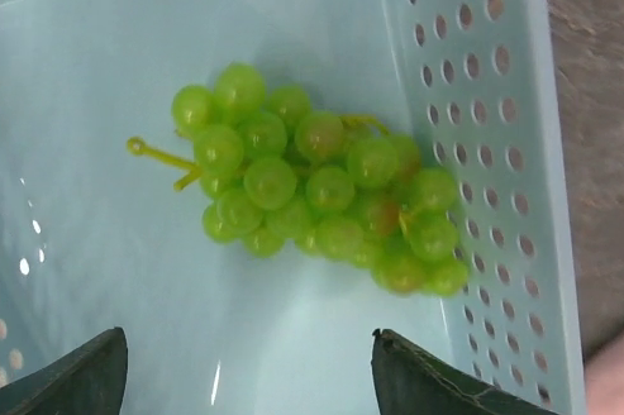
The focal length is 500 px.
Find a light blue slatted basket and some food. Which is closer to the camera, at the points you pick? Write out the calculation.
Light blue slatted basket: at (10, 234), depth ≈ 21.3 cm
Food: at (286, 170), depth ≈ 17.5 cm
Compare the depths: 17.5 < 21.3
Closer to the camera: food
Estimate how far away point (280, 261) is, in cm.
22.6
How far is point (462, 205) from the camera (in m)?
0.194
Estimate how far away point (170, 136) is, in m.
0.206
